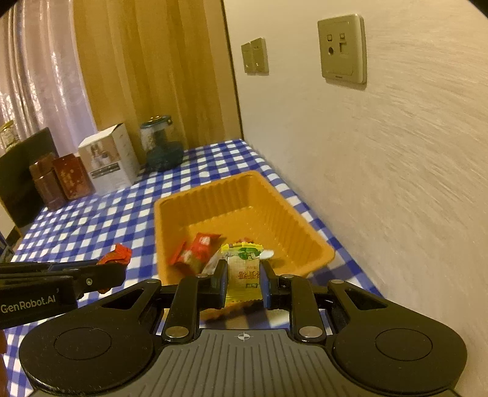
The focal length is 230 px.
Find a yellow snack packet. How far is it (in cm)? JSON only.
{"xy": [241, 255], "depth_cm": 14.4}
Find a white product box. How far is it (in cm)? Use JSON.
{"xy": [107, 154], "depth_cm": 57.9}
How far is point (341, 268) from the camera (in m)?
0.311
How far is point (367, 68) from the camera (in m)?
0.186
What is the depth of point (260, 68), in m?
0.456
